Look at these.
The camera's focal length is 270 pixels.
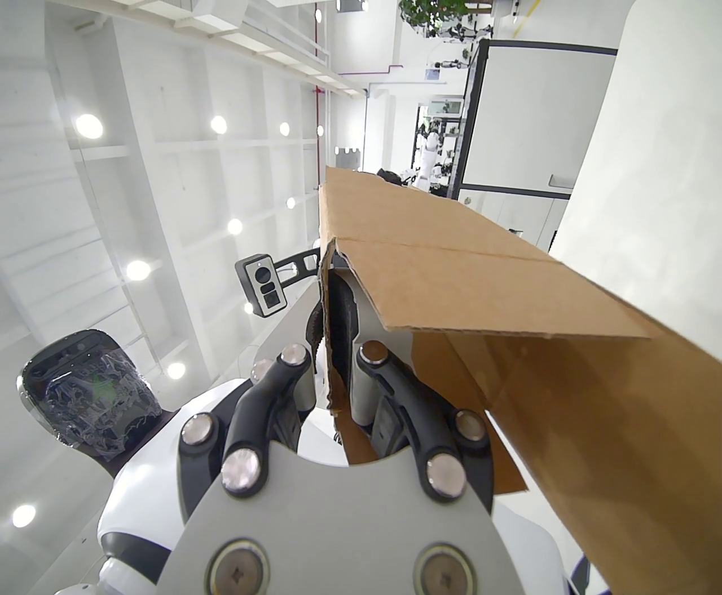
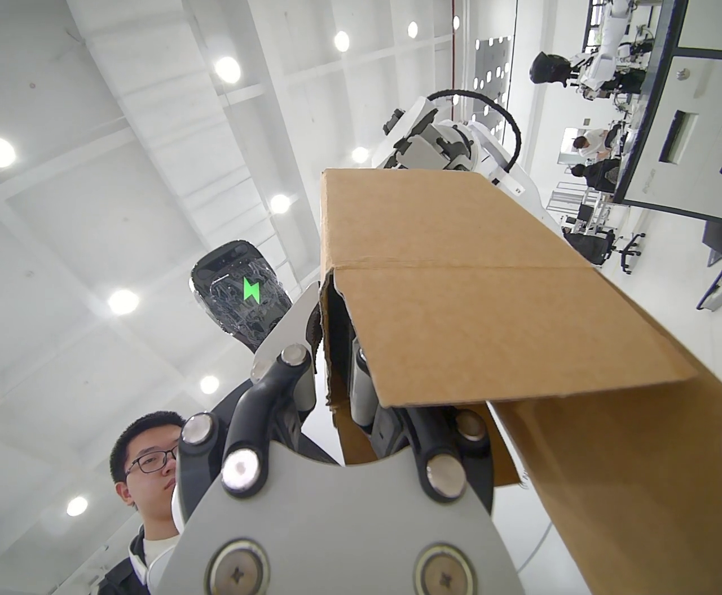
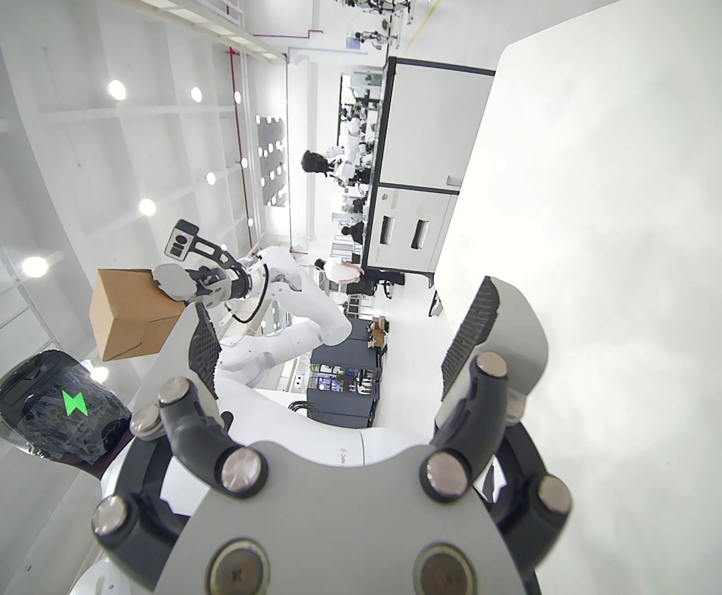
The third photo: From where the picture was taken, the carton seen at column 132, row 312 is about 1 foot away.
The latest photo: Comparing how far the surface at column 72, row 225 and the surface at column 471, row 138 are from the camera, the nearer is the surface at column 471, row 138.
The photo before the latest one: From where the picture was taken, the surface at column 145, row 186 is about 10 feet away.
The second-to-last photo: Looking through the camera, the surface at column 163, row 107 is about 9 feet away.
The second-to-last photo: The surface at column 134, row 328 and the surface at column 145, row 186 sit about 5 feet from each other.
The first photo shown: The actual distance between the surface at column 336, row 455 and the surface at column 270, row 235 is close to 21 feet.
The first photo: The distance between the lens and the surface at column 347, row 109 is 23 feet.
